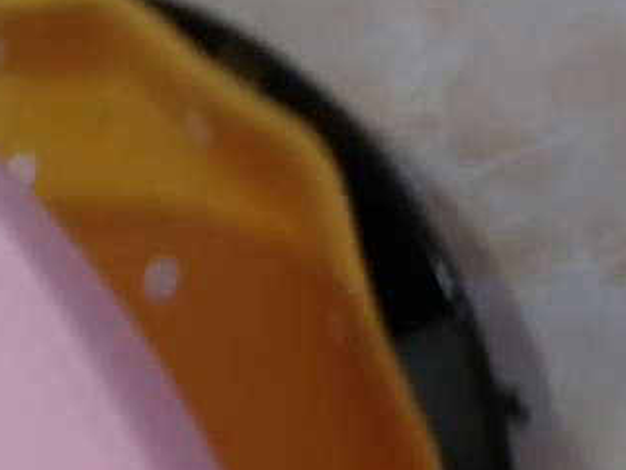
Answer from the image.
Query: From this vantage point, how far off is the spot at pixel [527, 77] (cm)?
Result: 18.8 cm
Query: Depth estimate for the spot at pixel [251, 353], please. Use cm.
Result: 16.1 cm
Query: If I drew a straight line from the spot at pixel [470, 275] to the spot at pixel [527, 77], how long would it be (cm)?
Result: 4.0 cm
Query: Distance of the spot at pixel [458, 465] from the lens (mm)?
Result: 150 mm
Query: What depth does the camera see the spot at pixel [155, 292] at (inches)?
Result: 6.7 in
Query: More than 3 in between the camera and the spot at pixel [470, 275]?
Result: yes
